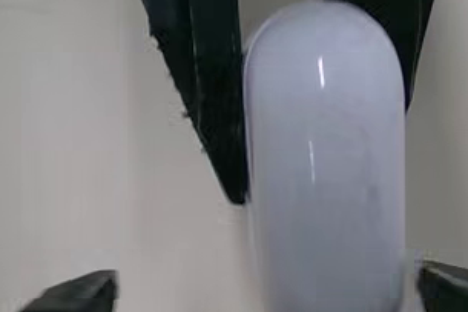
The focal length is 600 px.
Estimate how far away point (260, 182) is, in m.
0.09
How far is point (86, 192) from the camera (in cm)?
17.4
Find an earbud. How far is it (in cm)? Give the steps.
Position in the image: (326, 92)
Endpoints: (251, 176), (404, 175)
Apparent span = sqrt((404 - 251)**2 + (176 - 175)**2) = 153 px
True span ~ 2.2 cm
Depth = focal length * true span / apparent span = 600 * 2.2 / 153 = 8.6 cm
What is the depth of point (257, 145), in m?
0.09
